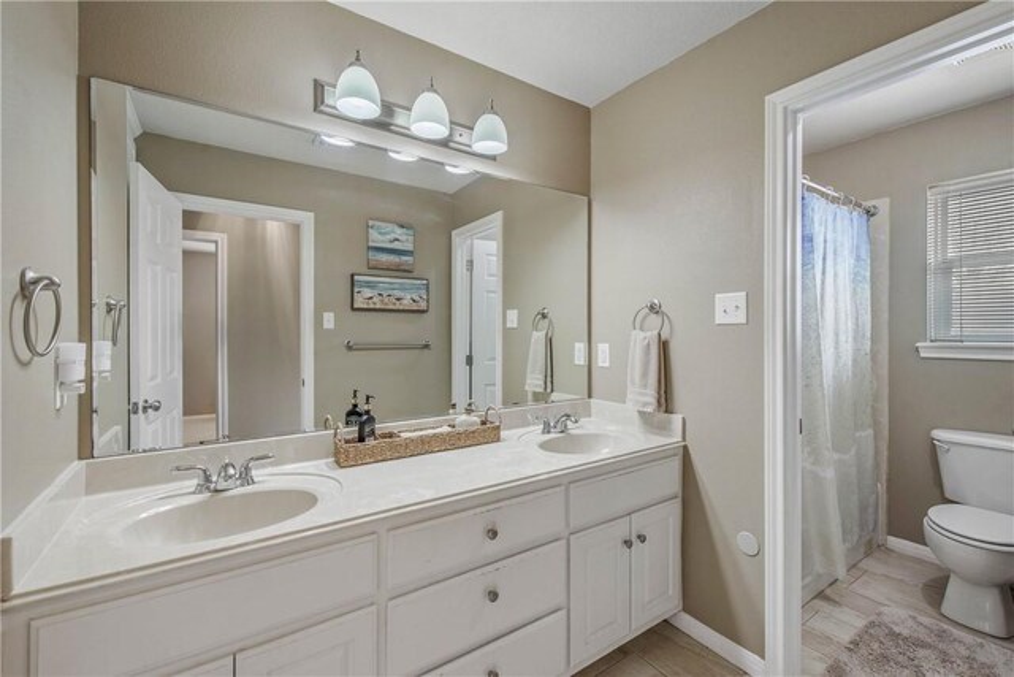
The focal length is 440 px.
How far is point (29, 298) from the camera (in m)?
0.874
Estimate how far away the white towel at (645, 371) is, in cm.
190.1
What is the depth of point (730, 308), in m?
1.681
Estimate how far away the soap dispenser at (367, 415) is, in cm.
158.1
